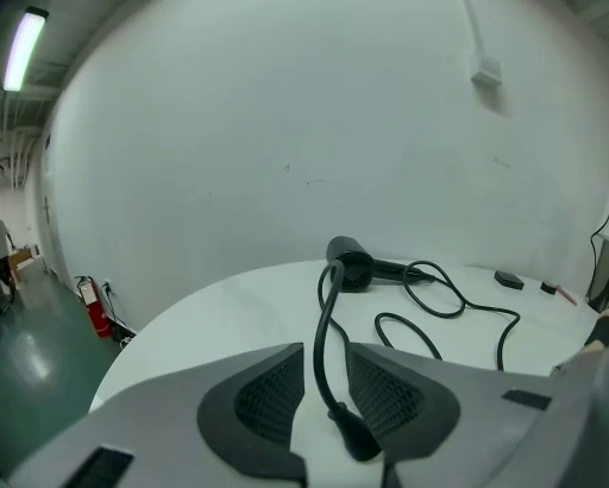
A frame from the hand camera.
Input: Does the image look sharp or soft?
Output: Somewhat soft, with slight blur
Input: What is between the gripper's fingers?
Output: A black cord
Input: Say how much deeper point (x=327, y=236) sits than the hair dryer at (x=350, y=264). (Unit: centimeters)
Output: 20.4 cm.
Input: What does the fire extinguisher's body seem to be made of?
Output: Red painted metal
